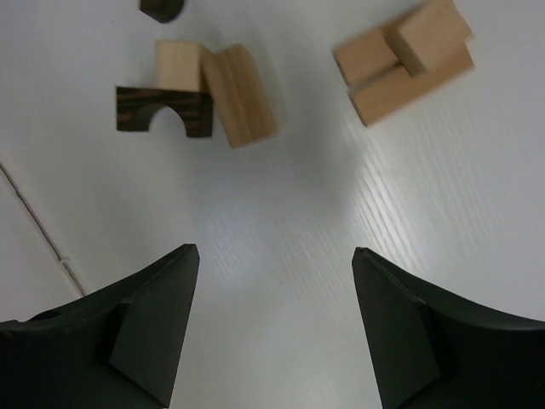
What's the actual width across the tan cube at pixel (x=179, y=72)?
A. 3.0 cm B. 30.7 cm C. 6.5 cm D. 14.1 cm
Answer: A
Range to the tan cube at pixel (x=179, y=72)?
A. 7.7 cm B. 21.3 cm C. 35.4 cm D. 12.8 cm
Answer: B
